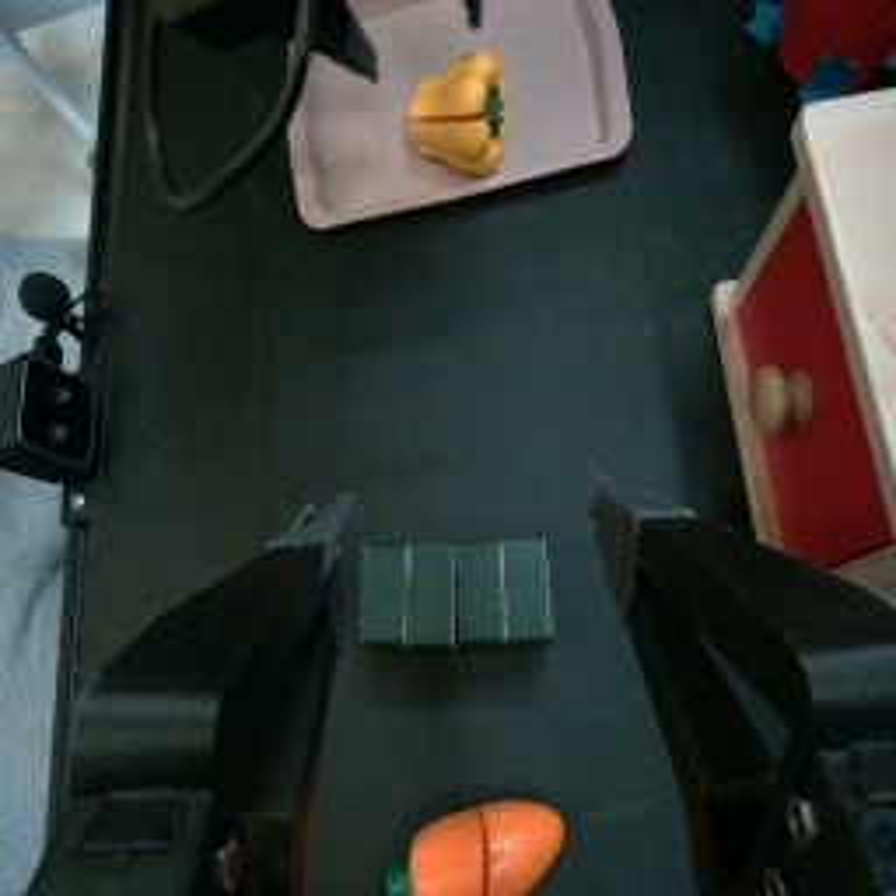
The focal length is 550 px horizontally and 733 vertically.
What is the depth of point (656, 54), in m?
0.38
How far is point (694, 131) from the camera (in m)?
0.35
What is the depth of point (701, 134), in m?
0.35
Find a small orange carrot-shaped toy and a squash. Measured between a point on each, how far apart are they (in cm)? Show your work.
Small orange carrot-shaped toy: at (481, 855), depth ≈ 22.6 cm
Squash: at (456, 110), depth ≈ 33.6 cm
Gap across the image ≈ 28.2 cm
Depth gap = 33.6 − 22.6 = 11.0 cm
Distance = √(gap across the image² + depth gap²) = √(28.2² + 11.0²) = 30.3 cm
